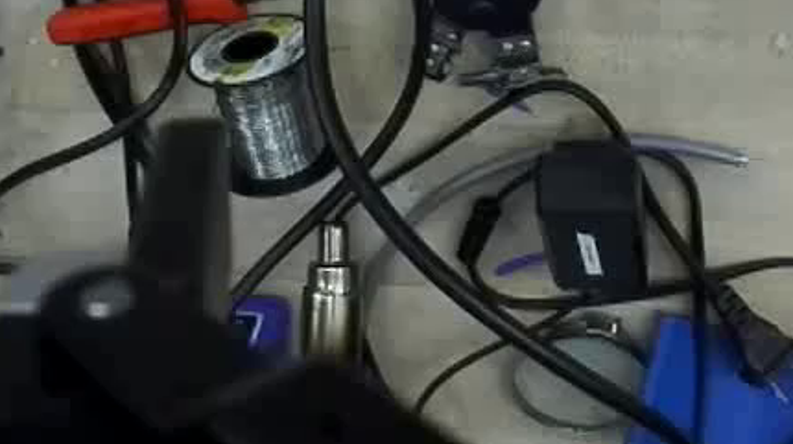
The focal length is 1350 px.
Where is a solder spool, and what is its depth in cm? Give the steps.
Location: (249, 54)
Opposite edges: (240, 23), (277, 194)
Apparent size = sqrt((277 - 240)**2 + (194 - 23)**2) = 175 px
Real size ~ 7.1 cm
Distance from the camera = focal length * real size / apparent size = 1350 * 7.1 / 175 = 54.8 cm
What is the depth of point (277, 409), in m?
0.092
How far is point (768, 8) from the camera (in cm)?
51.0
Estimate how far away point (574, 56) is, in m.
0.538
